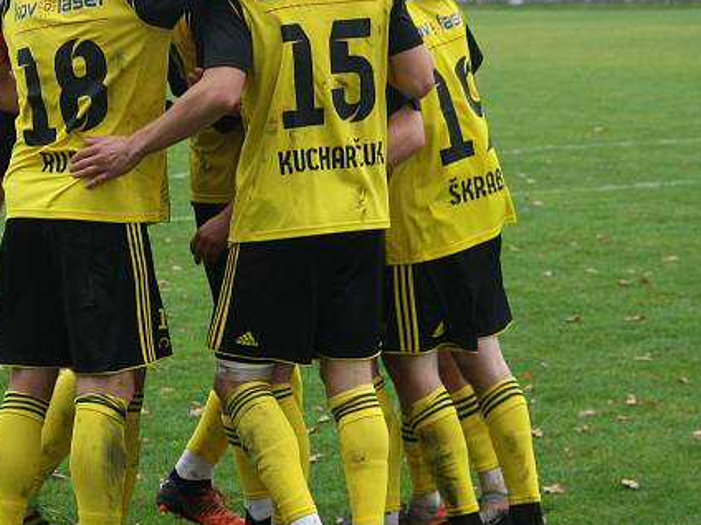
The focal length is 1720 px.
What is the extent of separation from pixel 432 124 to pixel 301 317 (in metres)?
0.89

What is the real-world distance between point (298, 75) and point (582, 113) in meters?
14.7

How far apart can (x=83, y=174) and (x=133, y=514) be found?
69.1 inches

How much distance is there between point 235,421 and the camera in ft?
17.1

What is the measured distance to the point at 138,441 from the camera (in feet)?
18.5

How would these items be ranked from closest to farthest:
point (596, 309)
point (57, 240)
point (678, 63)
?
point (57, 240), point (596, 309), point (678, 63)

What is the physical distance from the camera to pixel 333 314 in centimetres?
524

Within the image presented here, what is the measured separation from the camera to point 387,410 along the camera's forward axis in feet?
19.0

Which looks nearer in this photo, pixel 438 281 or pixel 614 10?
pixel 438 281

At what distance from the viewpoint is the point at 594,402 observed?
7.64 meters

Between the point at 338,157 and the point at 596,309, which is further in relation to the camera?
the point at 596,309

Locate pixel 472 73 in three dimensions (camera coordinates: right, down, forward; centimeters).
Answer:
(42, -65, 592)

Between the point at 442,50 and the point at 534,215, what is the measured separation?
23.0 feet

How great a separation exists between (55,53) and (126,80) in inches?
8.8

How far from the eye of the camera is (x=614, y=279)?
33.9 feet

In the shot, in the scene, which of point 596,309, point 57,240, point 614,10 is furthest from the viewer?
point 614,10

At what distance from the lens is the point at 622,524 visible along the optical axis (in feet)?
19.6

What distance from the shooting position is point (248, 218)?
5122 mm

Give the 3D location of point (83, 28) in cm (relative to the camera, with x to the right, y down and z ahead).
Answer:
(-78, -68, 497)

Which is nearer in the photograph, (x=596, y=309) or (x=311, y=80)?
(x=311, y=80)

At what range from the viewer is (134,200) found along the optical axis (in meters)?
5.10

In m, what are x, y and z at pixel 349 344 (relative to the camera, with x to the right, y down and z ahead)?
(0.00, 0.25, 5.25)

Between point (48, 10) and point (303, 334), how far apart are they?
4.02ft
